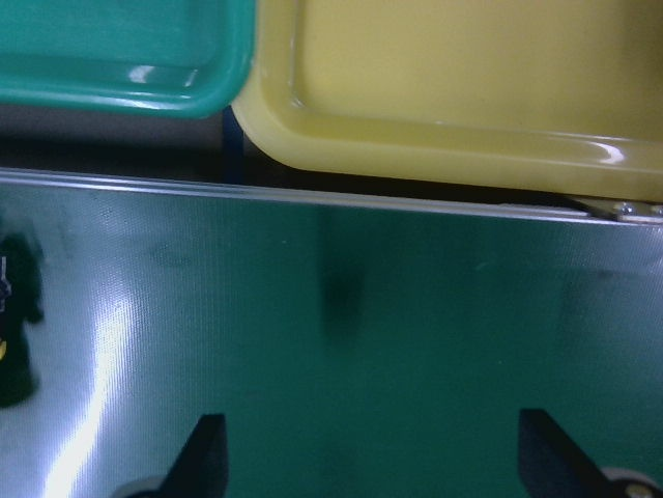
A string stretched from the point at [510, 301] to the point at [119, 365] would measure sixteen centimetres.
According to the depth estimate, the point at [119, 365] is nineteen centimetres from the camera.
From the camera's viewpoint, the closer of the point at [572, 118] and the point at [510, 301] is the point at [510, 301].
